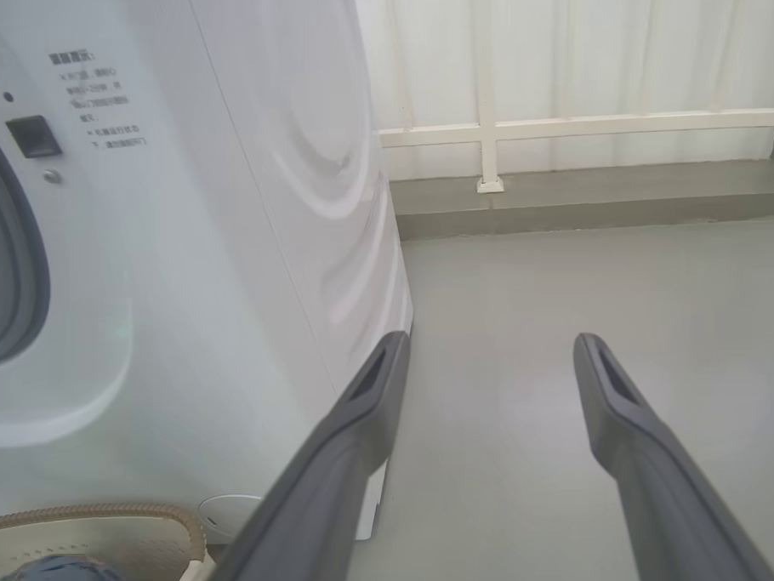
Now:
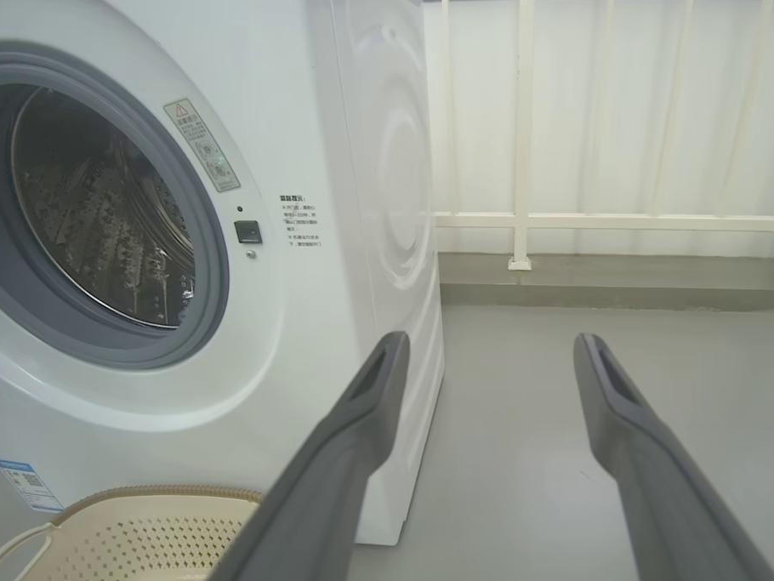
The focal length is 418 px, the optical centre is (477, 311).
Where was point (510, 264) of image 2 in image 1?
[480, 186]
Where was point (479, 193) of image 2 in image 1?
[434, 103]
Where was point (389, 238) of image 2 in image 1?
[297, 141]
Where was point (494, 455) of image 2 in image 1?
[479, 412]
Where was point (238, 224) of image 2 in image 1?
[15, 126]
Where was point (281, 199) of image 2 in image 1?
[53, 62]
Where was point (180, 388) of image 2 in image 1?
[31, 387]
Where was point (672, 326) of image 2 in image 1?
[665, 243]
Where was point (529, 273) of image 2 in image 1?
[502, 195]
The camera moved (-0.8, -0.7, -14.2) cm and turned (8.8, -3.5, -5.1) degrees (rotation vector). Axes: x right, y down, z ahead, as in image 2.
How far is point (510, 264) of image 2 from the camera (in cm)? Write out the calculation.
In image 1: (480, 186)
Lens distortion: small
Corrected for the turn = (480, 186) rotated by (-8.8, 3.5, 5.1) degrees = (513, 255)
Shift in y = 255 - 264 = -9 px, too small to triangulate
Estimated depth: about 131.5 cm
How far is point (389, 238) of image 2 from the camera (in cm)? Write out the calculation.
In image 1: (297, 141)
Lens distortion: small
Corrected for the turn = (297, 141) rotated by (-8.8, 3.5, 5.1) degrees = (346, 202)
Shift in x = 346 - 389 = -43 px
Pixels from centre = 346 - 477 = -131 px
Depth = (focal length * move right - pixels from centre * move ahead) / shift = (418 * (-0.8) - (-131) * (-14.2)) / (-43) = (-334.4 - 1860.2) / (-43) = -2194.6 / (-43) = 51.0 cm
